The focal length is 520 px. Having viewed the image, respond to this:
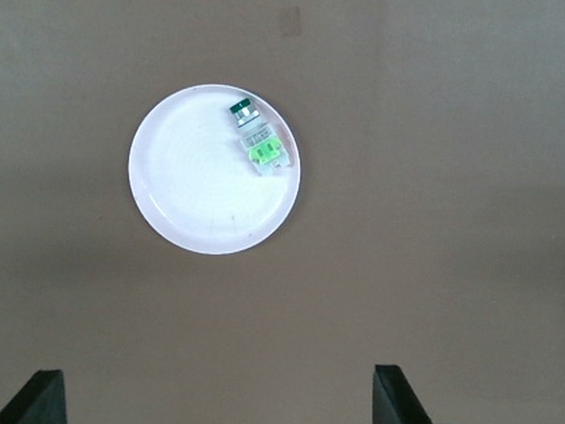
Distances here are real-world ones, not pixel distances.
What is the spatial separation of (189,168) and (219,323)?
18.5cm

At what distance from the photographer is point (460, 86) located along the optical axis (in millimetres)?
562

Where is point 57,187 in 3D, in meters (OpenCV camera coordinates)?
(-0.253, -0.027, 0.572)

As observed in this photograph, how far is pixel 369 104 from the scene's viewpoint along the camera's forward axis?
56.3cm

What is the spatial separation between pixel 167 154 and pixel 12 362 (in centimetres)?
31.8

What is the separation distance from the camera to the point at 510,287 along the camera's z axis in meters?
0.61

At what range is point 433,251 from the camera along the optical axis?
1.973 feet

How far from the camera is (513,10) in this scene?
0.55m

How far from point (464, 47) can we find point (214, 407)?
0.50 meters

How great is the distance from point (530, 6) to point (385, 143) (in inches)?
8.15

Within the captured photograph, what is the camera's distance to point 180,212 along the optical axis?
580 mm

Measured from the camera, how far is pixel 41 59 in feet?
1.78

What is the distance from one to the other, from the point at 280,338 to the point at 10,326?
320mm

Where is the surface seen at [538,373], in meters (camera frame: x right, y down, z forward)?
(0.301, 0.189, 0.639)

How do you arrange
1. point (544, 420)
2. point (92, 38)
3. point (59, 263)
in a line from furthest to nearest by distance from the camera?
point (544, 420), point (59, 263), point (92, 38)

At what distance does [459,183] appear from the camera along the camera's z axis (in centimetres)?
58.5

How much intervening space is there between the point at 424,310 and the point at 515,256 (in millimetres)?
119

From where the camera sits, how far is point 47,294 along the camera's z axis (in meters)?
0.60

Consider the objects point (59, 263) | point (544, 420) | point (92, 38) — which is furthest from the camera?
point (544, 420)

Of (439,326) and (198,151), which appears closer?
(198,151)

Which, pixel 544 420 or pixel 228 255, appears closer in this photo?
pixel 228 255

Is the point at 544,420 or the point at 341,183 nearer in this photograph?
the point at 341,183

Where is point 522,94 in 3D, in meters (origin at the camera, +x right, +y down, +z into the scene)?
(0.258, -0.127, 0.566)
